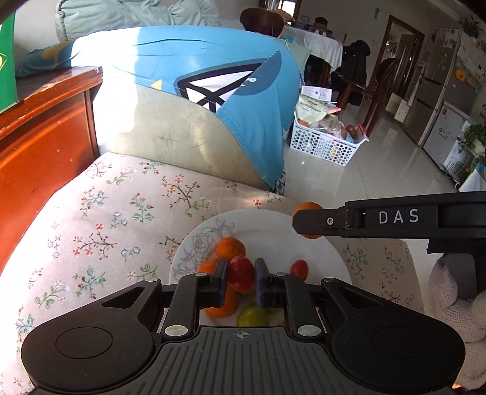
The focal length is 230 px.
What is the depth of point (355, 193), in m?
1.042
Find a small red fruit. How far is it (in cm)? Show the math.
Pixel: (241, 273)
Opposite edges: (240, 255), (242, 293)
Span in the image = √((242 − 240)² + (293 − 255)²) = 38 px
Physical span ≈ 2.6 cm
Distance from the camera = focal length × physical span ÷ span in the image = 230 × 2.6 ÷ 38 = 15.7 cm
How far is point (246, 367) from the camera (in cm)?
4.7
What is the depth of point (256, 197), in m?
0.328
